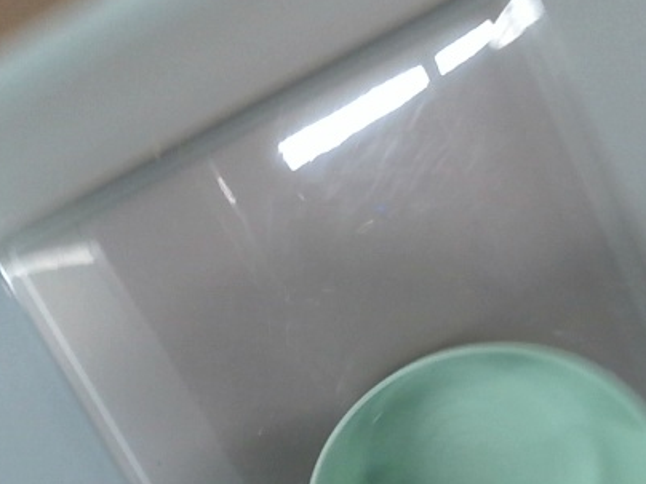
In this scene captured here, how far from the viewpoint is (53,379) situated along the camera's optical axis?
0.23m

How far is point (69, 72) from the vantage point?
144 millimetres

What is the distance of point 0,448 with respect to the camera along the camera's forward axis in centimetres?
23.1

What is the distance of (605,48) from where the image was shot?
0.20 metres

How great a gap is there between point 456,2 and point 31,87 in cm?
12.9

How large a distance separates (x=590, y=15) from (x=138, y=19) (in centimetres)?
13.7

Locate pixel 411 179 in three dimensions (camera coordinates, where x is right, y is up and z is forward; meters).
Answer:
(0.030, 0.021, 0.209)

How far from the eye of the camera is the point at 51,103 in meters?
0.15

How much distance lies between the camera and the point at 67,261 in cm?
22.7

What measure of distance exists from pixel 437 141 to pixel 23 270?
15.4 centimetres

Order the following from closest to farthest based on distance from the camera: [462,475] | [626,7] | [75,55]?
[75,55] < [626,7] < [462,475]

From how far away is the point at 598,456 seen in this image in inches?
8.00

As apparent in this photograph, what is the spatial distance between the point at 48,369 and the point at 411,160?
153mm

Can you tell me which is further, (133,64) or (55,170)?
(55,170)

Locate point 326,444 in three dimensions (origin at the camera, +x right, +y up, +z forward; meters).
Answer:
(0.001, -0.068, 0.203)

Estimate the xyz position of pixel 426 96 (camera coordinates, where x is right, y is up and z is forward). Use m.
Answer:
(0.034, 0.047, 0.206)

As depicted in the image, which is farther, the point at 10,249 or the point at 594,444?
the point at 10,249

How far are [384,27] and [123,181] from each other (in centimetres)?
10.2

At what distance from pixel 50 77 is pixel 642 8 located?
0.17 meters

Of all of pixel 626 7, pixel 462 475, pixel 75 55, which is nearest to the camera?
pixel 75 55

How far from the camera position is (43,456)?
236mm

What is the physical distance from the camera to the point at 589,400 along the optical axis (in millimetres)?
199
